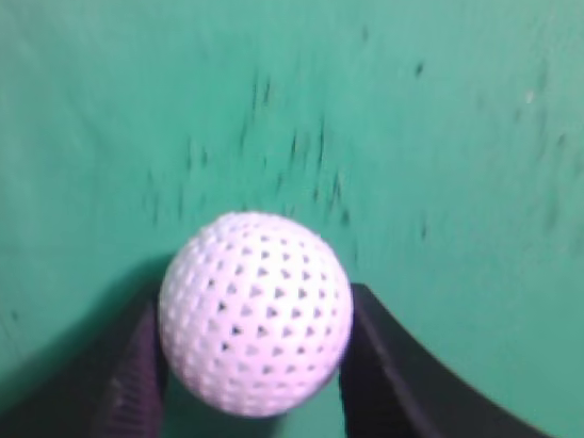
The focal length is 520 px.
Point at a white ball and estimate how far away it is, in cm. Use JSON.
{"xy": [256, 303], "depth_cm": 9.8}
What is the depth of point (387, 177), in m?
0.142
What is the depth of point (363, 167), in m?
0.142
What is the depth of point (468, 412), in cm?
7.1
